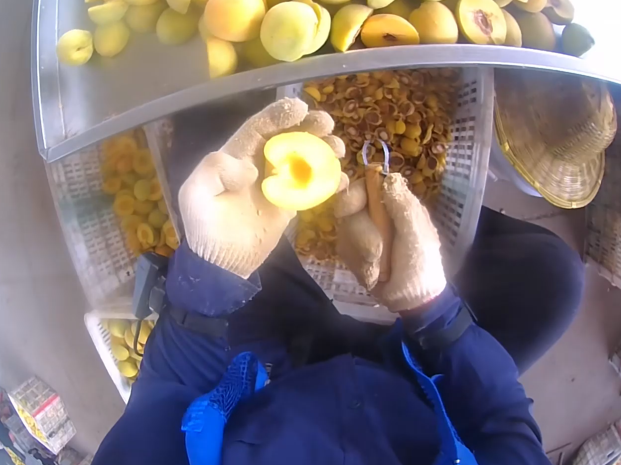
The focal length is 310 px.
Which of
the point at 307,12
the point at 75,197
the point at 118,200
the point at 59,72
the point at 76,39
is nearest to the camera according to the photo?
the point at 307,12

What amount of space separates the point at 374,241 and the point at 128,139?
29.04 inches

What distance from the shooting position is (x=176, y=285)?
0.826 feet

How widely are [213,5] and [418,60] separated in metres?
0.21

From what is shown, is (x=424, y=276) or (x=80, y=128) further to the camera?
(x=80, y=128)

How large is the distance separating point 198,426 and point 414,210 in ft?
0.85

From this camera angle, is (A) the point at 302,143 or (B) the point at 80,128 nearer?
(A) the point at 302,143

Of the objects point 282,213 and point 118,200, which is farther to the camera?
point 118,200

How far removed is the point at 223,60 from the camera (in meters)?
0.28

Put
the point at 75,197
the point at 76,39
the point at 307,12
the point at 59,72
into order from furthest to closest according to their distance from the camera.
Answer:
the point at 75,197 > the point at 59,72 > the point at 76,39 > the point at 307,12

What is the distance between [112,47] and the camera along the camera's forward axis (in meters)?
0.32

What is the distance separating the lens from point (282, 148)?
251 millimetres

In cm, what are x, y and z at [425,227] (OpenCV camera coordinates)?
(10.7, -0.5, 26.8)

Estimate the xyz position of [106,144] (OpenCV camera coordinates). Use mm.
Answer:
(-582, -263, 718)

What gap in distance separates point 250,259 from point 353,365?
0.15 meters

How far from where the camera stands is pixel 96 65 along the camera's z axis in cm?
35.1

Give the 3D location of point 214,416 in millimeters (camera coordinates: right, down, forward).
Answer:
(-80, 169, 232)

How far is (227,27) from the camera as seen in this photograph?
248 millimetres

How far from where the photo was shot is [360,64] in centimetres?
27.2

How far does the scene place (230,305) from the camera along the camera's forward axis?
27.4 centimetres

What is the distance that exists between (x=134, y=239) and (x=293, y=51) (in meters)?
0.71

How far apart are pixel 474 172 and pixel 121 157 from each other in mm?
837

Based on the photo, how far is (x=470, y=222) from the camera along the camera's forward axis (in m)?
0.46
